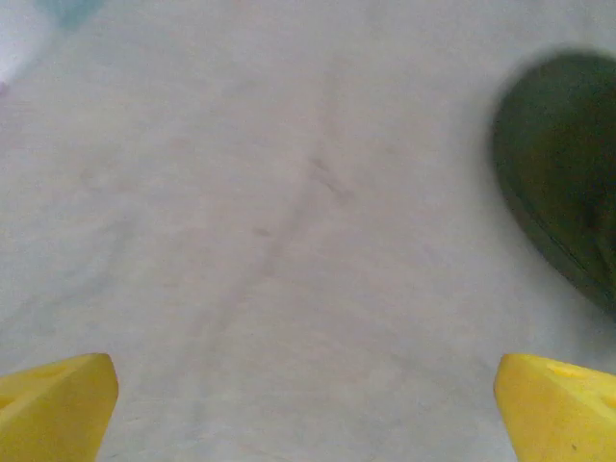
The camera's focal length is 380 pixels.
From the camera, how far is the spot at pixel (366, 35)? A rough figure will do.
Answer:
It's 29 centimetres away.
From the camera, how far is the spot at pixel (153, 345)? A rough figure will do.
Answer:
It's 26 centimetres away.
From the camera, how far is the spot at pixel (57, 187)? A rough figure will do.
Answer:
It's 32 centimetres away.
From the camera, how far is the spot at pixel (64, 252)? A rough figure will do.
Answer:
It's 30 centimetres away.
